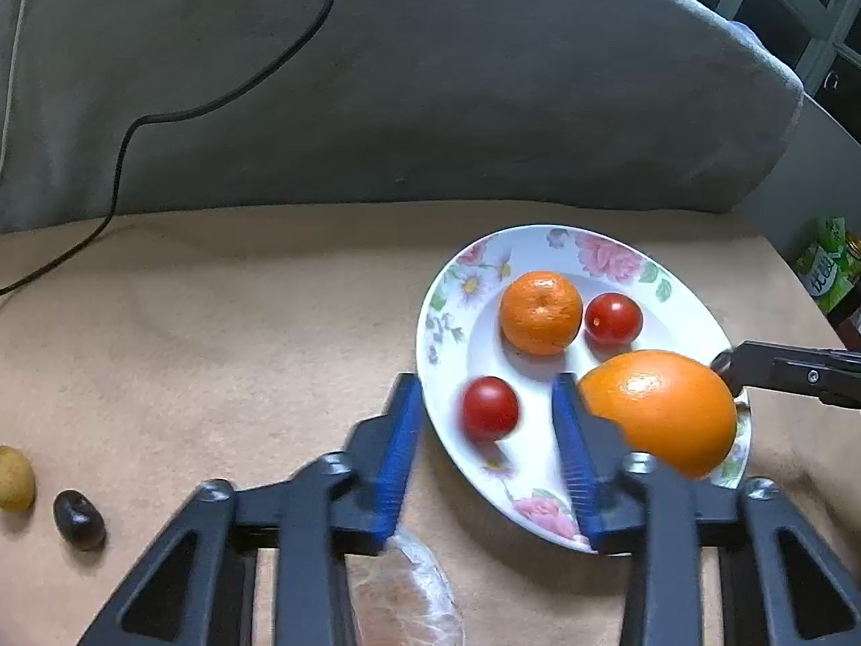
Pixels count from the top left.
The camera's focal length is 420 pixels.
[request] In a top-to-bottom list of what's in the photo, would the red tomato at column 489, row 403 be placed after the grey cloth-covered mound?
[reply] Yes
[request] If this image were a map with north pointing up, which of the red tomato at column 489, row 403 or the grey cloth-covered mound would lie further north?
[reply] The grey cloth-covered mound
